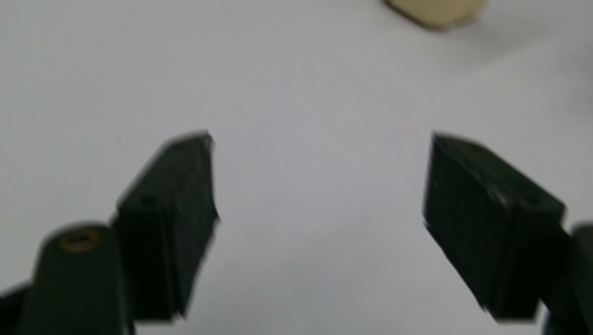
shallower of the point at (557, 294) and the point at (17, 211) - The point at (557, 294)
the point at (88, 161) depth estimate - 0.207 metres
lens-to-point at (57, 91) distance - 0.240 metres
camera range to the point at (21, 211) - 0.182 metres
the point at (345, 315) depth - 0.171 metres
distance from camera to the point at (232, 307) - 0.166 metres
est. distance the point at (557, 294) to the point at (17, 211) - 0.202 metres
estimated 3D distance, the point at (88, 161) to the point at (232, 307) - 0.107 metres
